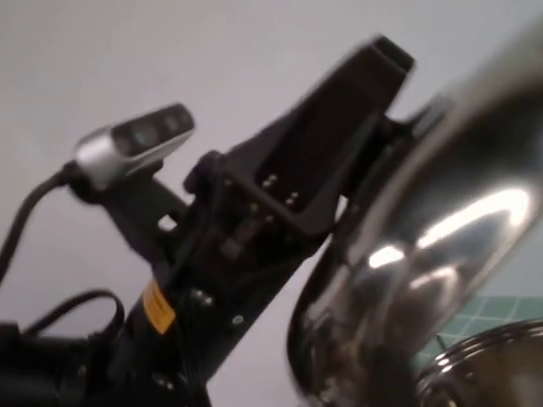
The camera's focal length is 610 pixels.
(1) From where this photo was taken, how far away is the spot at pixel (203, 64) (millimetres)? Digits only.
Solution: 853
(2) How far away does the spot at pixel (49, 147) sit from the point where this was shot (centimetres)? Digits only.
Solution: 91.0
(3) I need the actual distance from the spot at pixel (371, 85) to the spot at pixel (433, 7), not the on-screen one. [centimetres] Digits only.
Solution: 48.0
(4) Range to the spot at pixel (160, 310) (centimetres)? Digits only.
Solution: 28.3
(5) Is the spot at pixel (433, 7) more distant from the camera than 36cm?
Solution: Yes.
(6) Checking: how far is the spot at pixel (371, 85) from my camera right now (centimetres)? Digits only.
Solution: 24.4
